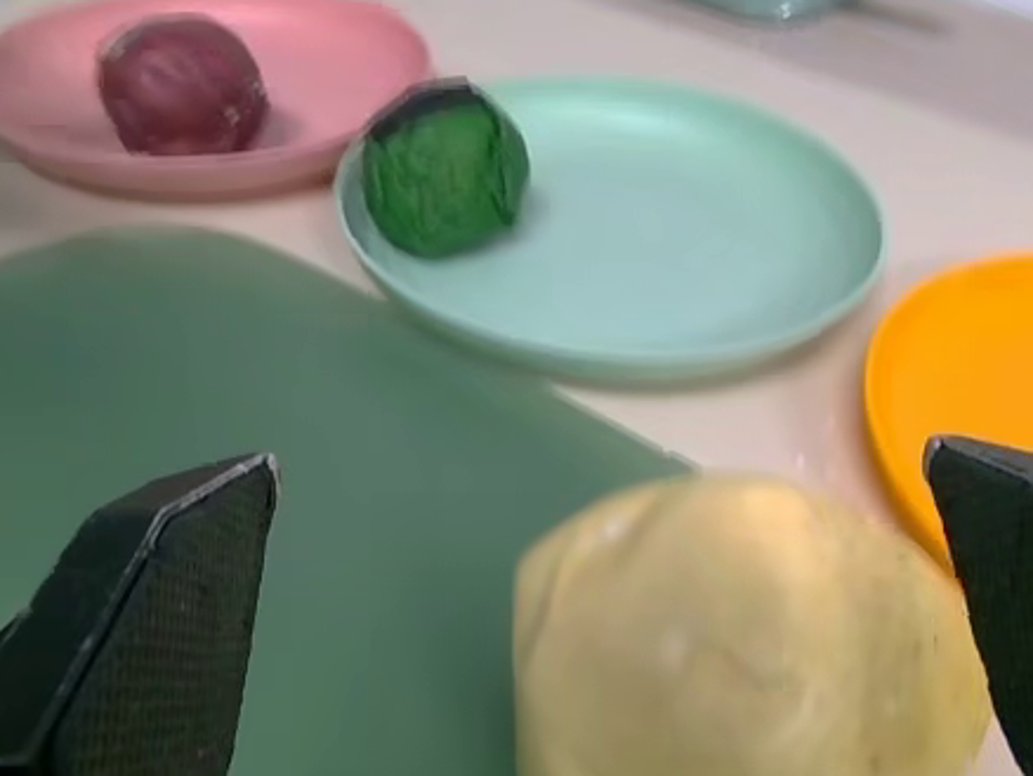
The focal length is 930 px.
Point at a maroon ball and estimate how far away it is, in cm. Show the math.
Location: (180, 83)
Edges: (100, 84), (262, 84)
Apparent size = 262 − 100 = 162 px
Real size ≈ 6.1 cm
Depth = focal length × real size / apparent size = 930 × 6.1 / 162 = 35.0 cm
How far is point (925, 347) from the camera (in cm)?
29.7
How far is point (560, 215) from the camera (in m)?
0.359
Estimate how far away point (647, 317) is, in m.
0.312
